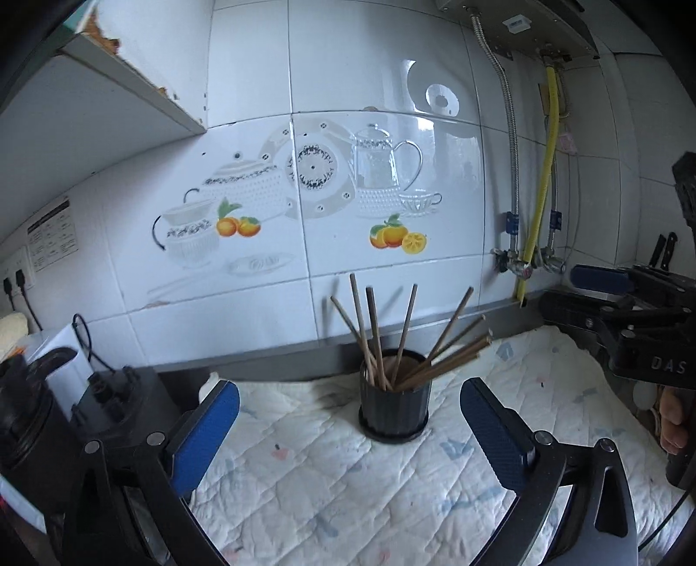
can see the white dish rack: no
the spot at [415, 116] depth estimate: 34 centimetres
